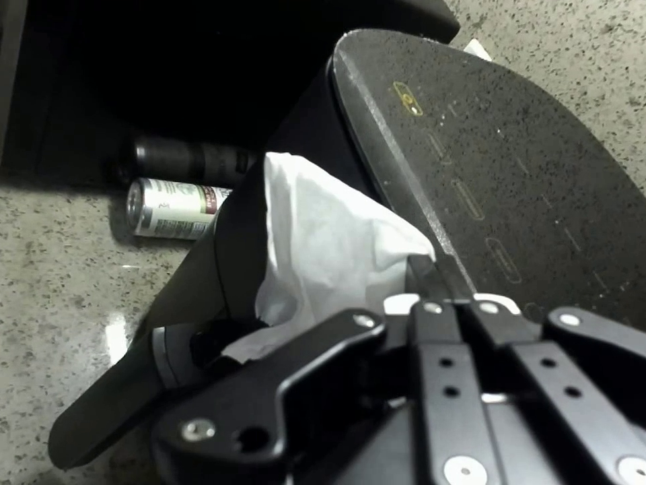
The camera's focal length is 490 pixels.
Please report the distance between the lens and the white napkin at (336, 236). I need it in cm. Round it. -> 17 cm
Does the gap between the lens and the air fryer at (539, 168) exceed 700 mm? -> nope
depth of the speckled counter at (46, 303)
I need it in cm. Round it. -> 39 cm
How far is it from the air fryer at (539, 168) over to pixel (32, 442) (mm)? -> 368 mm
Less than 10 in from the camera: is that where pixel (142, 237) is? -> nope
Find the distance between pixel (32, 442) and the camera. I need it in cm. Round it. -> 34 cm
